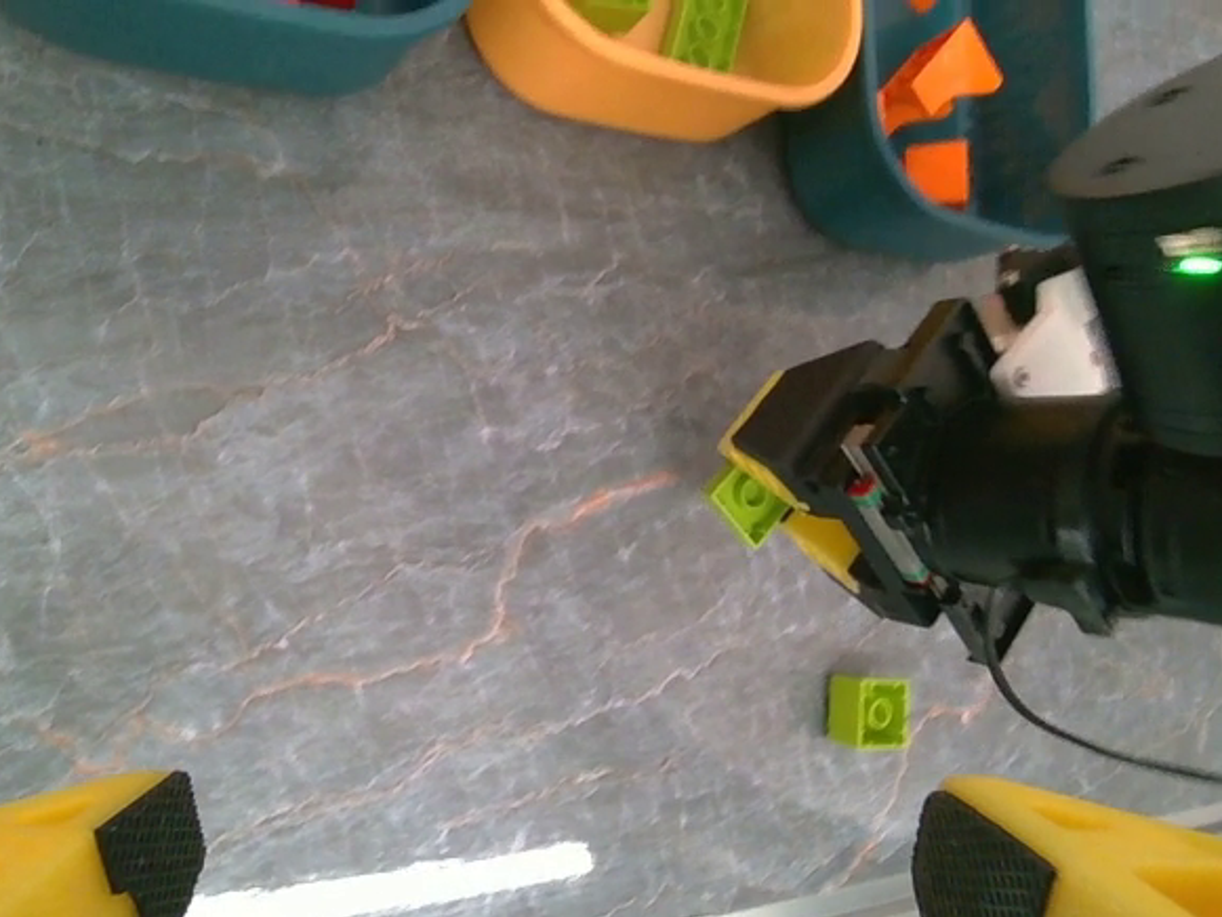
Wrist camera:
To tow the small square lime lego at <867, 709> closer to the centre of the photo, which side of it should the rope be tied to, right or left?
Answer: left
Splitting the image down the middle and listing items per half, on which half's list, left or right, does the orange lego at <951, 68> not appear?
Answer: left
